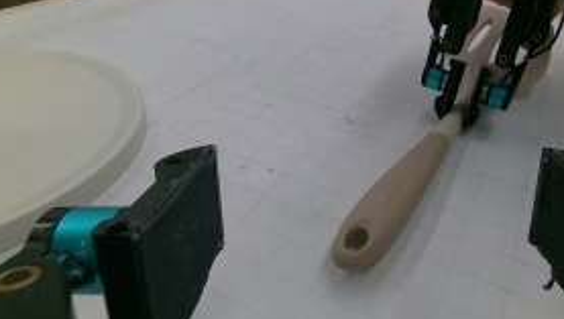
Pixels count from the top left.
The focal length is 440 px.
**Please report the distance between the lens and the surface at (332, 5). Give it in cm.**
49.6 centimeters

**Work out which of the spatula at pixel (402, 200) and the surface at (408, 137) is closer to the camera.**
the spatula at pixel (402, 200)

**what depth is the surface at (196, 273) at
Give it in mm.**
89 millimeters

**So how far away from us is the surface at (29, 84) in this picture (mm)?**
290 millimeters

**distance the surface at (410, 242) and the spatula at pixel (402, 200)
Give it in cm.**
2.0 centimeters

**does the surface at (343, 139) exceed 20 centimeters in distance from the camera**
yes

